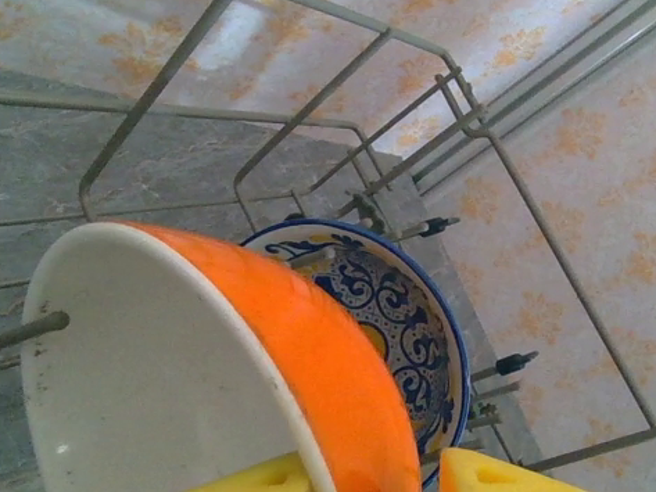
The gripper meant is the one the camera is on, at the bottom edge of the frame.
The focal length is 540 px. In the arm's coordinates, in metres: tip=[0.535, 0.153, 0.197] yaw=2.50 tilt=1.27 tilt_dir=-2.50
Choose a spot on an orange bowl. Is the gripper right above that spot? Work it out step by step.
Orange bowl: pixel (323, 359)
Going straight down, the gripper lands at: (386, 475)
Error right in the picture ≈ -0.019 m
Error up in the picture ≈ 0.013 m
Picture right, in the arm's axes = (cos(yaw), sin(yaw)) = (cos(2.50), sin(2.50)) = (-0.801, 0.598)
Picture up, in the arm's axes = (-sin(yaw), cos(yaw)) = (-0.598, -0.801)
Move = error right × picture right + error up × picture up = -0.019 × (-0.801, 0.598) + 0.013 × (-0.598, -0.801) = (0.007, -0.022) m
Target = tip + move = (0.535, 0.153) + (0.007, -0.022) = (0.542, 0.131) m
Length of the move = √(0.007² + (-0.022)²) = 0.023 m
Lined up (within 0.02 m)? 0.023 ≥ 0.02, so no
